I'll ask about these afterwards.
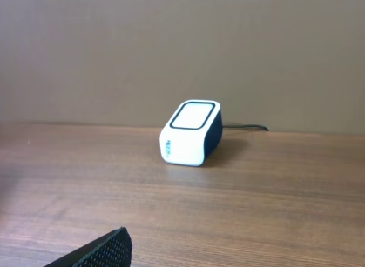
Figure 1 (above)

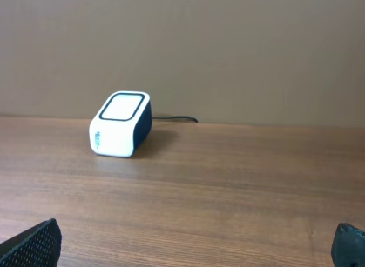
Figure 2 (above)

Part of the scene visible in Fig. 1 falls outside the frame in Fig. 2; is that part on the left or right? left
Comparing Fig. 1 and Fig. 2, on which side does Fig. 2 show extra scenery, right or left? right
